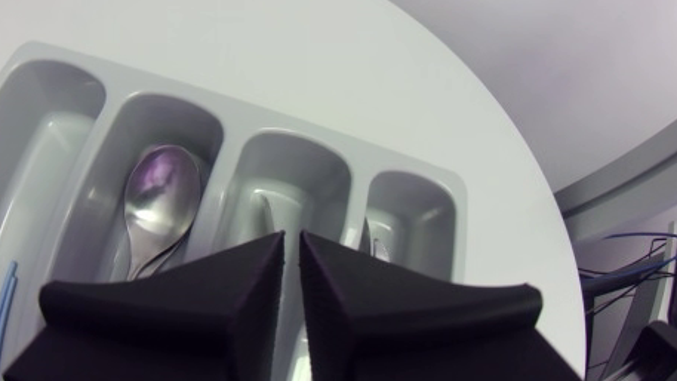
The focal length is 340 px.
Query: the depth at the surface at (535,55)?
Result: About 0.512 metres.
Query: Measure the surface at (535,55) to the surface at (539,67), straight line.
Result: Looks like 0.031 metres.
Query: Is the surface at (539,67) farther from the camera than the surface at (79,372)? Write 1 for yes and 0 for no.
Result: 1
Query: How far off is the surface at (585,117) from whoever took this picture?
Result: The camera is 0.598 metres from the surface at (585,117).
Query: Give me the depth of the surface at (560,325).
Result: Estimated at 0.309 metres.
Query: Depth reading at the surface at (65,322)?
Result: The camera is 0.037 metres from the surface at (65,322).
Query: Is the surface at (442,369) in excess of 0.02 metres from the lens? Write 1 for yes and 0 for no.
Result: 1
